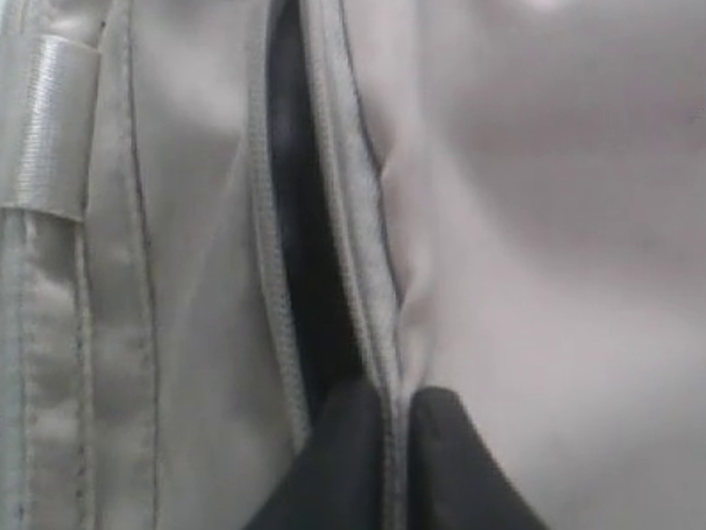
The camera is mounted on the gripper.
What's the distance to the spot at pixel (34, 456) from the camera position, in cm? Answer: approximately 15.0 cm
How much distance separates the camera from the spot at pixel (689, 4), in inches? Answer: approximately 7.3 in
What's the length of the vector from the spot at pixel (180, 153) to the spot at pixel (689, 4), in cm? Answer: approximately 11.3 cm
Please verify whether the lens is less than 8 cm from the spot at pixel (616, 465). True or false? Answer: false
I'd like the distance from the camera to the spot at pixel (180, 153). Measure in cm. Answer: approximately 16.1 cm
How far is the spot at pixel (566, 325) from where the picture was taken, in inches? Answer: approximately 6.9 in
